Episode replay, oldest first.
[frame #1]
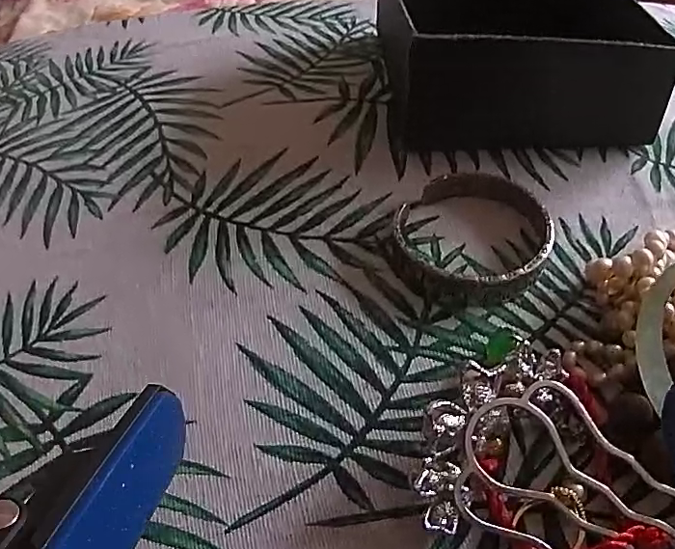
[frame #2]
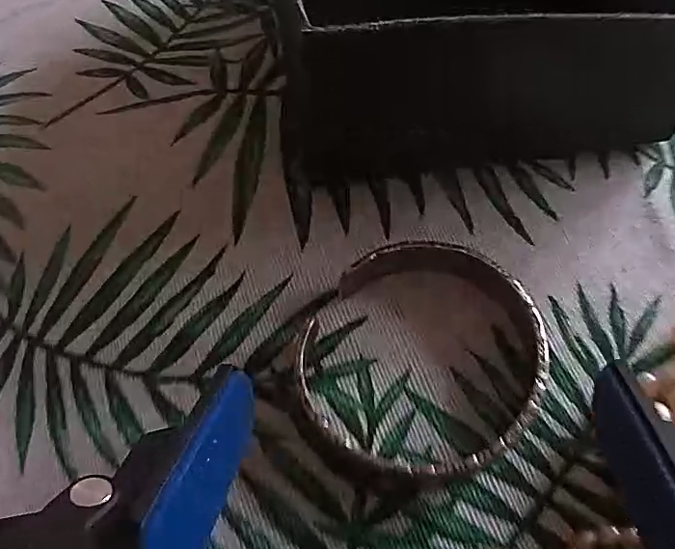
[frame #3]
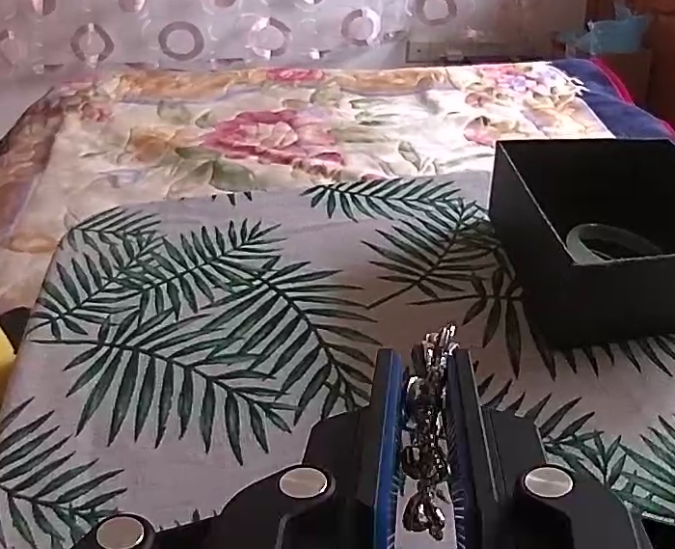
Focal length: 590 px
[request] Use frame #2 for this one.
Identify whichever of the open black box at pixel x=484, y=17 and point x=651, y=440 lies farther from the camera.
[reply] The open black box at pixel x=484, y=17.
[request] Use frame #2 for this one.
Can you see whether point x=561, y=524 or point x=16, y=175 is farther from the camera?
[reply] Point x=16, y=175.
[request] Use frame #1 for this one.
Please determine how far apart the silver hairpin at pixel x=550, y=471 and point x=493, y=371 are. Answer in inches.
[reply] 1.4 inches.
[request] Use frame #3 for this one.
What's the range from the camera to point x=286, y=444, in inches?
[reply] 9.9 inches.
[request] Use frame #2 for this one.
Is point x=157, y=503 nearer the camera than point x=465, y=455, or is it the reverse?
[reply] Point x=157, y=503.
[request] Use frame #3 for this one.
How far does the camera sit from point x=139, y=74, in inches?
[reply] 52.6 inches.
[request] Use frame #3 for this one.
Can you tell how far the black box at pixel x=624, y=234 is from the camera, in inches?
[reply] 13.4 inches.
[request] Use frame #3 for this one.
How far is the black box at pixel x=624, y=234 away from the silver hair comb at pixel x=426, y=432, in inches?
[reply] 11.1 inches.
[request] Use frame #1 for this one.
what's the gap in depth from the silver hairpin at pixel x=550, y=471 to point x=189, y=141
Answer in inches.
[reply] 4.4 inches.
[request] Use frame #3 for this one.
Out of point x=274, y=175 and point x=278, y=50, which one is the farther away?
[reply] Point x=278, y=50.
